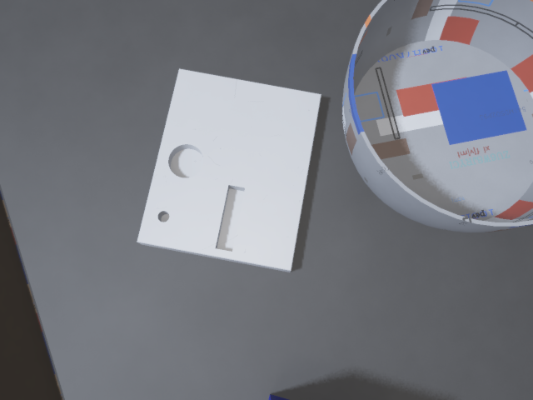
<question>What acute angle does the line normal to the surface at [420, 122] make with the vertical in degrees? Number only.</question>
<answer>0</answer>
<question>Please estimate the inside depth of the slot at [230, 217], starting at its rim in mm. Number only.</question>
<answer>11</answer>
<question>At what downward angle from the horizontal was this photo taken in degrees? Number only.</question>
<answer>77</answer>
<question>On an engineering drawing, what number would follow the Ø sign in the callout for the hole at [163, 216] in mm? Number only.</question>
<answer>8</answer>
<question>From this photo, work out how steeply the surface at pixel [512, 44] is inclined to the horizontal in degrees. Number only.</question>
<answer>76</answer>
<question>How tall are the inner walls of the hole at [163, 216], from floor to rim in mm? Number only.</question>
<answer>12</answer>
